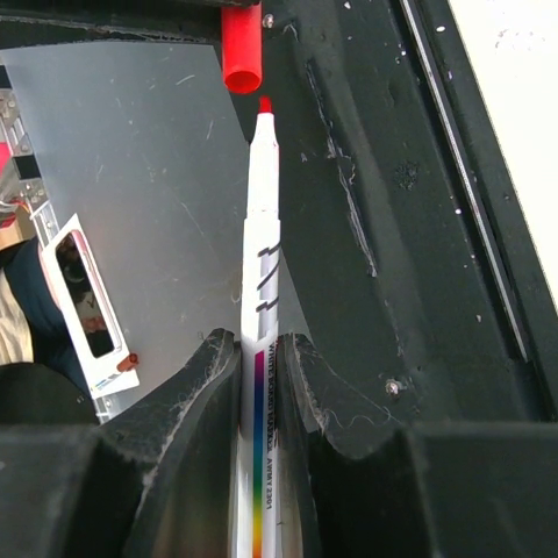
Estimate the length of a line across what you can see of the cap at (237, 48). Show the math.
Actual size ≈ 1.1 cm
Edges: (222, 48), (262, 48)
Size in pixels = 262 - 222 = 40 px
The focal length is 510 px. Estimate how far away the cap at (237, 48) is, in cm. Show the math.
Depth = focal length × actual size / size in pixels = 510 × 1.1 / 40 = 14.0 cm
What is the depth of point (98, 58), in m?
0.476
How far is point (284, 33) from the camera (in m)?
0.312
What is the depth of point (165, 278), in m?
0.486
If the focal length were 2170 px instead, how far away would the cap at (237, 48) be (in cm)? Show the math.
Depth = focal length × actual size / size in pixels = 2170 × 1.1 / 40 = 59.7 cm
